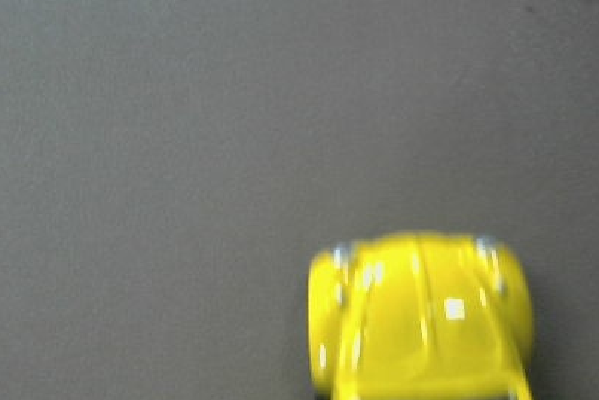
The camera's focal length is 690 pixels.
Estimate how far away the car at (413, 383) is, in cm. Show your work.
Actual span: about 4.3 cm
Edges: (316, 391), (525, 374)
Span in the image = sqrt((525 - 316)^2 + (391 - 374)^2) = 210 px
Depth = focal length * actual span / span in the image = 690 * 4.3 / 210 = 14.1 cm
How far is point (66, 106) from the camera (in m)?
0.173
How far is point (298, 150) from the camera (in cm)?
17.5
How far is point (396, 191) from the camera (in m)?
0.174
